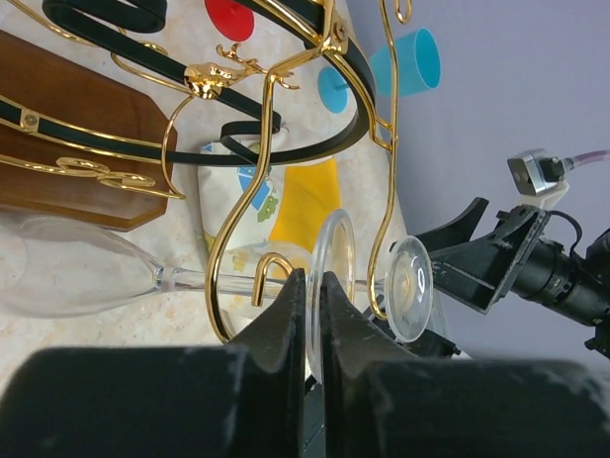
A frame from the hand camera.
Give me the range from the camera to pixel (431, 132). Use millimeters.
743 mm
does the camera sit more than 400 mm from pixel (31, 140)
Reply YES or NO.
NO
Find the distance between pixel (344, 175) and the camera. Use millimeters.
647 mm
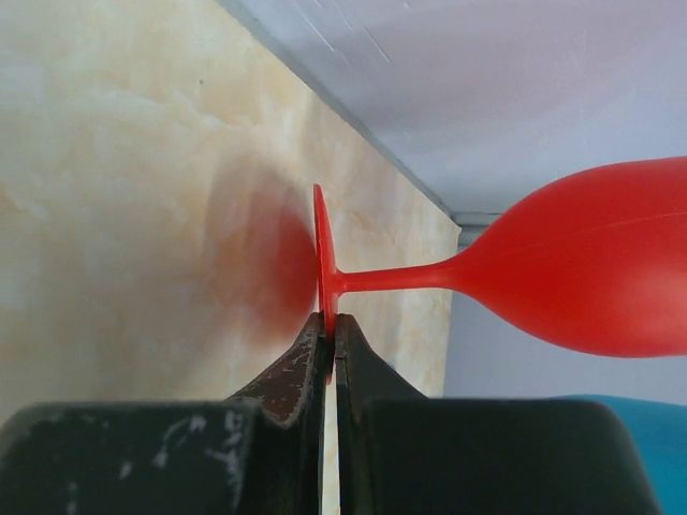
Give me the range from the camera to pixel (205, 359). Use millimeters.
143 mm
does the camera sit more than 87 mm from pixel (122, 279)
Reply YES or NO.
YES
Find the distance between pixel (201, 311) and the camera. Use millimeters.
140 mm
